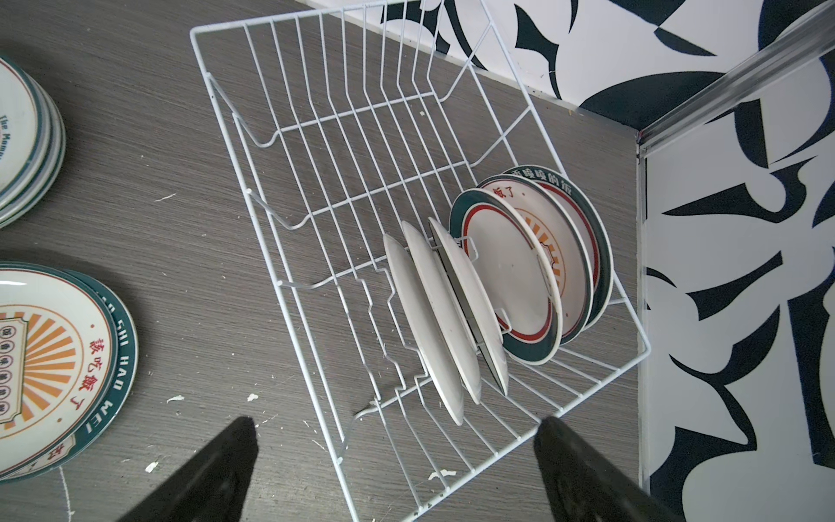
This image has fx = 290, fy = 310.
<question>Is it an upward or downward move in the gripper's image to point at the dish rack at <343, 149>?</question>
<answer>Up.</answer>
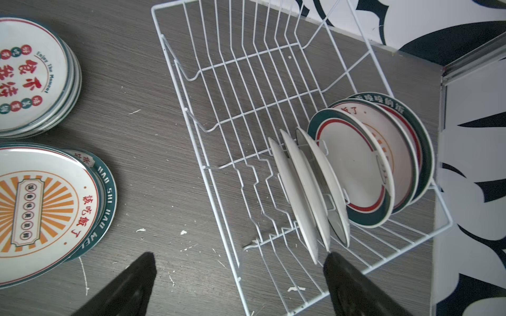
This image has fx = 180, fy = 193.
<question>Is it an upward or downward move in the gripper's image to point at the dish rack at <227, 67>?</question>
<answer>Up.</answer>
